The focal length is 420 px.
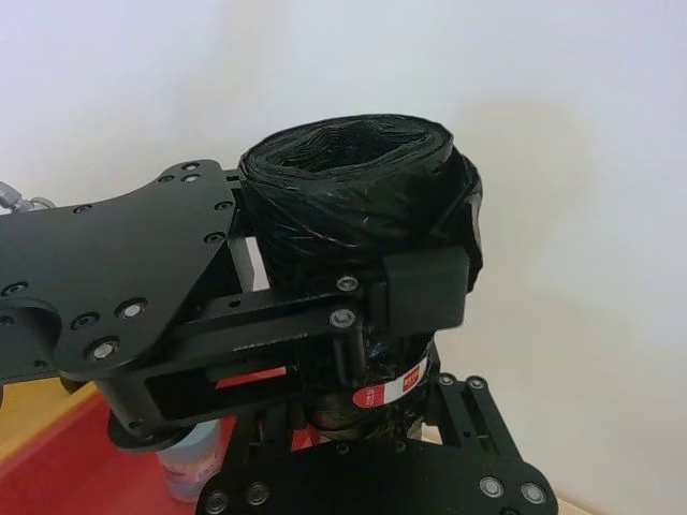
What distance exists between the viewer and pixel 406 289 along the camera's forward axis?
90 millimetres

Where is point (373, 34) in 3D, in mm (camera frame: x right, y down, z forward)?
(14, -117, 220)

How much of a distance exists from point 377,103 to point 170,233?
170mm

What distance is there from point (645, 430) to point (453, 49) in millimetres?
244

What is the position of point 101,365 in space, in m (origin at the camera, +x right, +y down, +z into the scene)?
(-0.043, 0.019, 0.073)

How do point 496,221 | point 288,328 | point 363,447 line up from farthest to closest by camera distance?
point 496,221 > point 363,447 > point 288,328

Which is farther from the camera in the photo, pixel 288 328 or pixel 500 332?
pixel 500 332

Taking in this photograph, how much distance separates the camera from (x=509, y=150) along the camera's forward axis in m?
0.213

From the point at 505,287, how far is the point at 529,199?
0.057 m

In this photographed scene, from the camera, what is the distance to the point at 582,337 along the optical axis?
0.242 meters

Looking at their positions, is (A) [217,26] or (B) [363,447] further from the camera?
(A) [217,26]

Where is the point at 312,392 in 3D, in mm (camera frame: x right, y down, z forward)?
(-7, 31, 96)

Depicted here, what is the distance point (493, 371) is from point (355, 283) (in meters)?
0.226

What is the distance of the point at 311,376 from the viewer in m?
0.093

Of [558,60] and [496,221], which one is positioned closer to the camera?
[558,60]

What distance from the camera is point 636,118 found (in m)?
0.180

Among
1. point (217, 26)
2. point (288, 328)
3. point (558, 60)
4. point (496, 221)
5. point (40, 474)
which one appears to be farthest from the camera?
point (40, 474)

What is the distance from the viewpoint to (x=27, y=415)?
385mm

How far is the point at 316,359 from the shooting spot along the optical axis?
9.1 cm

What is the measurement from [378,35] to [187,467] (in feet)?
1.033

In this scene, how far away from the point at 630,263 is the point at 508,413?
0.450 ft

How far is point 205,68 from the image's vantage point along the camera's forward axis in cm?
28.6

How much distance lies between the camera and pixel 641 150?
0.185 m
